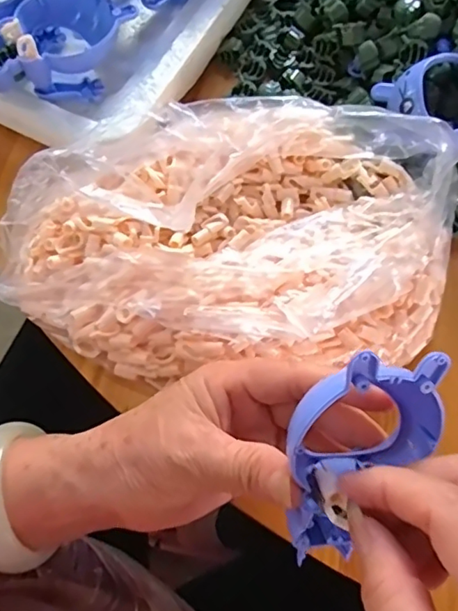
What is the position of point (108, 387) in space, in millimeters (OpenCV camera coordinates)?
(-67, 45, 303)

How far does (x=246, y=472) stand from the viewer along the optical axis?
22.0 centimetres

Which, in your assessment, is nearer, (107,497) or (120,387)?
(107,497)

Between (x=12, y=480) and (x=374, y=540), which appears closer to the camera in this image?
(x=374, y=540)

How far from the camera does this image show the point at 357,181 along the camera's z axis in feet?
1.07

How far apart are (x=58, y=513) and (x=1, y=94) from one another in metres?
0.23

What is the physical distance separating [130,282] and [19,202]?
0.239ft

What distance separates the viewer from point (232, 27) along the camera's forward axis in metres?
0.37

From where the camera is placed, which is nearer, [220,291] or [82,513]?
[82,513]

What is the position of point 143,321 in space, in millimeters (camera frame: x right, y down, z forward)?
(-46, 8, 290)

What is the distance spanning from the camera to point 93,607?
350 mm

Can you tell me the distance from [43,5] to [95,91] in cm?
6.1

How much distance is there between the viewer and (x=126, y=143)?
0.984 feet

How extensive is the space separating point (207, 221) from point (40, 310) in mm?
107

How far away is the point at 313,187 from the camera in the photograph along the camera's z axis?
13.00 inches

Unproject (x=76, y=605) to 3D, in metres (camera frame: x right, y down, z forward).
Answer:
(-0.094, 0.184, 0.346)

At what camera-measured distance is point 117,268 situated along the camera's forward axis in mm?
291

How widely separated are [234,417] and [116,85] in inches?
8.45

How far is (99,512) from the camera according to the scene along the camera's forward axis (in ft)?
0.82

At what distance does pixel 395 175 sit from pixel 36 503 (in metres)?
0.26

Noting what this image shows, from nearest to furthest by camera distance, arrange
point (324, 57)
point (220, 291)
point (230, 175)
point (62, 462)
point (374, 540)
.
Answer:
point (374, 540)
point (62, 462)
point (220, 291)
point (230, 175)
point (324, 57)

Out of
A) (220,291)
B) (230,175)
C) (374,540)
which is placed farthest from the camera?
(230,175)

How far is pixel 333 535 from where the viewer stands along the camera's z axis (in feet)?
0.74
